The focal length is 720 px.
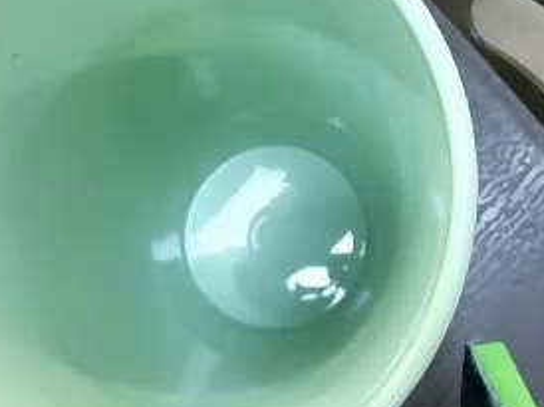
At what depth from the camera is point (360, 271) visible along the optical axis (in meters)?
0.200

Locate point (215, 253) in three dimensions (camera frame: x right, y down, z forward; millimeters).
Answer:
(-16, 14, 201)

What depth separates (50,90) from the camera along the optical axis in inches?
4.75

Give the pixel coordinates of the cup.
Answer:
[161, 191]

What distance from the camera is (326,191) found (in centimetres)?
19.9

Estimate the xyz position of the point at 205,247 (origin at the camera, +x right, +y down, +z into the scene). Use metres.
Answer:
(-0.018, 0.012, 0.201)

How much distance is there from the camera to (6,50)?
105 mm

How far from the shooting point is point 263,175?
0.200 m

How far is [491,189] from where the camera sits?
24.3 centimetres

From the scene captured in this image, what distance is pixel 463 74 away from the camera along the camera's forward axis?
248 millimetres

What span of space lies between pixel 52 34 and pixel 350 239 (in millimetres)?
113

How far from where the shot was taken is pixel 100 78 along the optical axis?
5.08 inches
